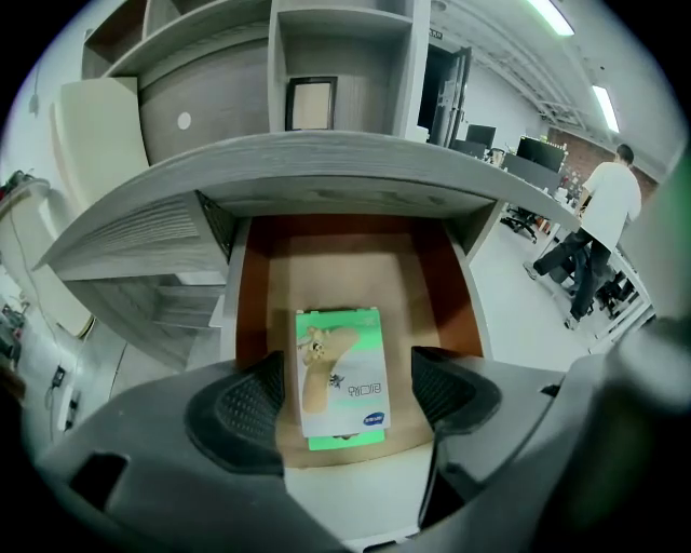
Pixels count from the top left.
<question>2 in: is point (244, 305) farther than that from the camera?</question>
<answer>yep</answer>
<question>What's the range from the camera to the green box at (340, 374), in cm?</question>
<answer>~11.3 cm</answer>
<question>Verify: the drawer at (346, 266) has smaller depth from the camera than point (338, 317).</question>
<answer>nope</answer>
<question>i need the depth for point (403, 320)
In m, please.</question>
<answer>~0.157 m</answer>
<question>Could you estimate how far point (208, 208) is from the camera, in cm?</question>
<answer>~8.2 cm</answer>
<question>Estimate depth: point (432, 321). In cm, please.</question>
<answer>~15.9 cm</answer>
